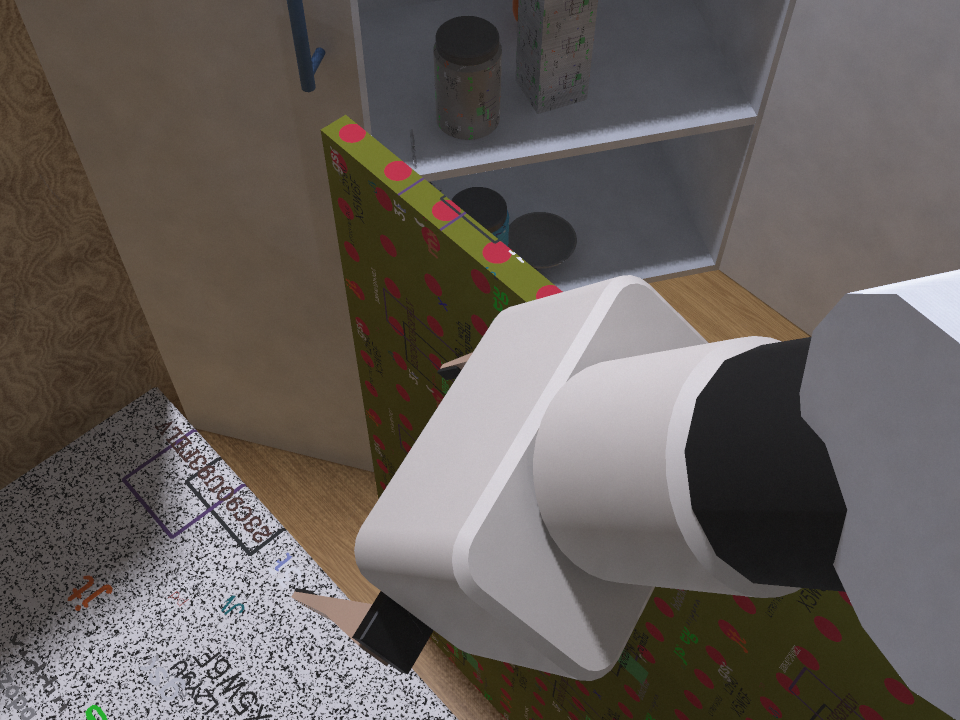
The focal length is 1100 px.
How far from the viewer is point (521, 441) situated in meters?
0.263

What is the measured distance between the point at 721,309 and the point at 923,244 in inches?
13.10

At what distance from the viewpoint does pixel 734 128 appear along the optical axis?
1416 mm

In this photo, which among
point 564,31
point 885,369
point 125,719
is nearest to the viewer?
point 885,369

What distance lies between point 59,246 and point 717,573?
445 millimetres

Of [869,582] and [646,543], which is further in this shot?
[646,543]

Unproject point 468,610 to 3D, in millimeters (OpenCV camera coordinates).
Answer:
(-3, 60, 264)

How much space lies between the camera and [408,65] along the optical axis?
139.2 cm

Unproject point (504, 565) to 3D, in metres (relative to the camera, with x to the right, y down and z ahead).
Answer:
(0.006, 0.048, 0.255)

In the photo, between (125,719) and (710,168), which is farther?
(710,168)

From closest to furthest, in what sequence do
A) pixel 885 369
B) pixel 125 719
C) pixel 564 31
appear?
pixel 885 369 < pixel 125 719 < pixel 564 31

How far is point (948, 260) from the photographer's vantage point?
1.257 meters

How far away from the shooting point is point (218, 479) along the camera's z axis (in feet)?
2.146

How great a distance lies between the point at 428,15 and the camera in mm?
1448

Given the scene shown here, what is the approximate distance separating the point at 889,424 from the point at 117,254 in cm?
50.8

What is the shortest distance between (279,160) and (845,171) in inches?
27.46

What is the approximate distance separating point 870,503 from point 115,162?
958 mm

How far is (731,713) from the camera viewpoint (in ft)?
2.364

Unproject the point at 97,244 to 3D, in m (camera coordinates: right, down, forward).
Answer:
(-0.203, -0.061, 0.581)

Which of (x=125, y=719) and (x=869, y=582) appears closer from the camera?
(x=869, y=582)

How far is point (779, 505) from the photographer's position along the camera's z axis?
196 millimetres

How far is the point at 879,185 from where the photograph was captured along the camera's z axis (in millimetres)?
1269

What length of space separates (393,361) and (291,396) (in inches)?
19.54
